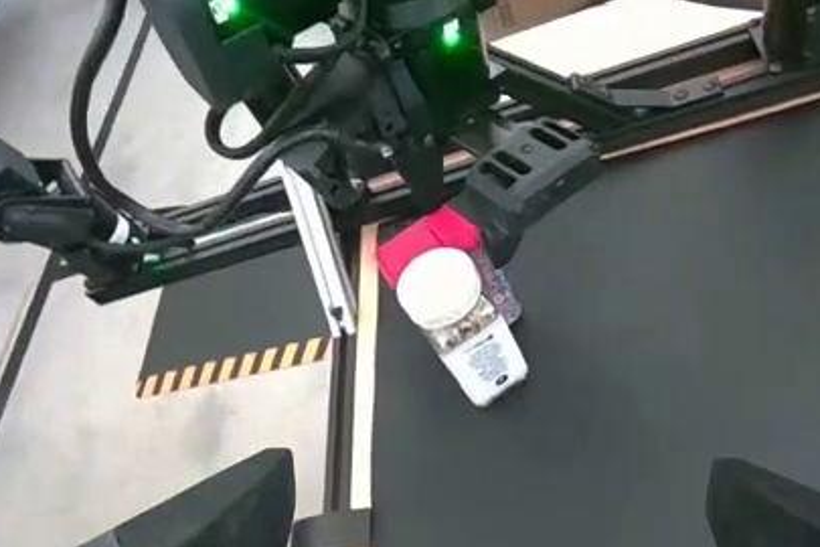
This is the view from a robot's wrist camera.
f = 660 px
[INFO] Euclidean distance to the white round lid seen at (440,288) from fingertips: 0.25 m
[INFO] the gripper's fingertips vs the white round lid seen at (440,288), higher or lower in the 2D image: lower
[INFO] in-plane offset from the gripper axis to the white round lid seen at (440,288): 0.02 m left, then 0.03 m down
